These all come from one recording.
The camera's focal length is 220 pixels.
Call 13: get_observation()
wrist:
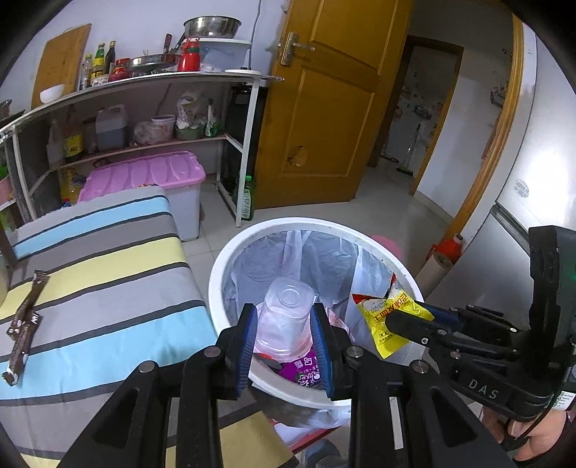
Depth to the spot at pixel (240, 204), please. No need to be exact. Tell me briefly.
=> Looks like 102 cm.
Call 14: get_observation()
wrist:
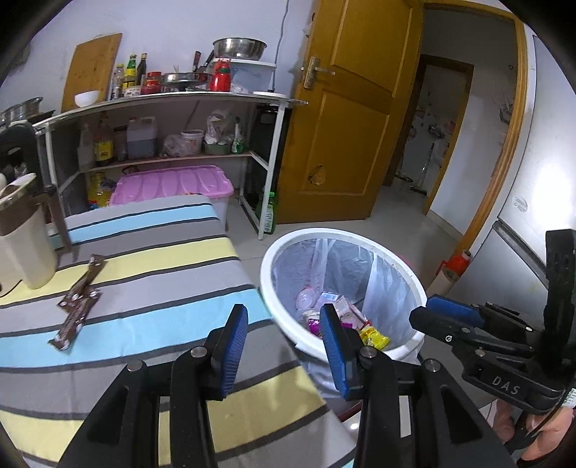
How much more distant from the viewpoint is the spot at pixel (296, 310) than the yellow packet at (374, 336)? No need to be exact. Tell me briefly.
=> The spot at pixel (296, 310) sits 10 cm further back.
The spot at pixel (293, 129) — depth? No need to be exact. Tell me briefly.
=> Depth: 99 cm.
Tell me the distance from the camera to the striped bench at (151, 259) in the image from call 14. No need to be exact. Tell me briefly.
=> Estimated at 25 cm.
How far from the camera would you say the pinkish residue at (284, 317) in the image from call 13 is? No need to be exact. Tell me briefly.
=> It's 14 cm away.
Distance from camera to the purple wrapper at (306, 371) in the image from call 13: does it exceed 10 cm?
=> yep
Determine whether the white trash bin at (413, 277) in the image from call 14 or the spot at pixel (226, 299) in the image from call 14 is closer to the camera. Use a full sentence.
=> It's the spot at pixel (226, 299) in the image from call 14.
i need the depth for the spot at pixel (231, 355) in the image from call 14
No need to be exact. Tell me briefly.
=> About 8 cm.
